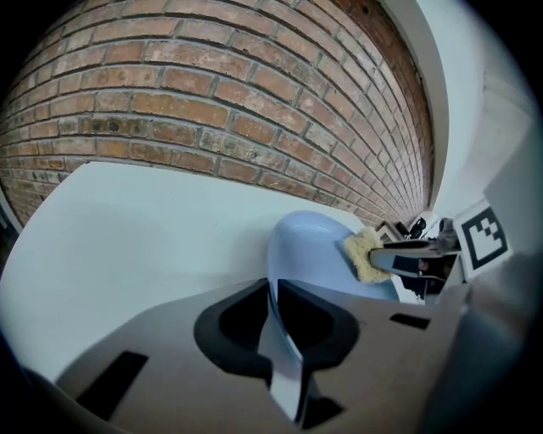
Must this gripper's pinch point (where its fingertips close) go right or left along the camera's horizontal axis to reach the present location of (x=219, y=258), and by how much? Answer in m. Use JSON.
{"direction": "left", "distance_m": 0.065}

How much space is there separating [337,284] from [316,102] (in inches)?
15.95

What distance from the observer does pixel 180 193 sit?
0.165 m

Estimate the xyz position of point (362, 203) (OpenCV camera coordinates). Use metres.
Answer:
(0.532, -0.076, 0.648)

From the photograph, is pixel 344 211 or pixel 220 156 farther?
pixel 344 211

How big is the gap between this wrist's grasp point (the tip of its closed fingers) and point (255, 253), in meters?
0.058

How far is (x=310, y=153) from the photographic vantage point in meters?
0.359

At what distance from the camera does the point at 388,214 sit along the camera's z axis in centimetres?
90.7

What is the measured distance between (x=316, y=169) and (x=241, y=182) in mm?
254

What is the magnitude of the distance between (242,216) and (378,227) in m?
1.390

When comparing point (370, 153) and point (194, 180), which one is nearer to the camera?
point (194, 180)

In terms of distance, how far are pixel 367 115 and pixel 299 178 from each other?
0.329 m

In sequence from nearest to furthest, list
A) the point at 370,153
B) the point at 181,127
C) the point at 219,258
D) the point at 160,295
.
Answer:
the point at 160,295
the point at 219,258
the point at 181,127
the point at 370,153

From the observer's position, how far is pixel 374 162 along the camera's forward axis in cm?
44.9

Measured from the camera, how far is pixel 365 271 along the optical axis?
165 mm

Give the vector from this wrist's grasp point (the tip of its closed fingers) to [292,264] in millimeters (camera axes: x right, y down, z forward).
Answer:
(18, 5, 40)

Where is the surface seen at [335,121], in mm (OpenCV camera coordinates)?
(190, -281, 302)

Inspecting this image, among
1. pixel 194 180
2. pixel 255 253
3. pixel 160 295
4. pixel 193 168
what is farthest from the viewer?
pixel 193 168

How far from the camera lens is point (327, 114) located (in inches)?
11.18

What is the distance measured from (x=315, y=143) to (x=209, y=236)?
373 millimetres

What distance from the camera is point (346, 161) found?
16.25 inches

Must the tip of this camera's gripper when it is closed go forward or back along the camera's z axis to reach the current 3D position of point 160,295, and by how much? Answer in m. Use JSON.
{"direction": "back", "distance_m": 0.030}

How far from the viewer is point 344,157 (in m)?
0.399

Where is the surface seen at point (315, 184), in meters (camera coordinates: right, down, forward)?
(0.165, -0.121, 0.454)

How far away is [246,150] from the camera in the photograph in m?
0.308

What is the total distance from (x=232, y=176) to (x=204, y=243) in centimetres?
26.0

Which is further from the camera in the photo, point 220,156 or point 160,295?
point 220,156
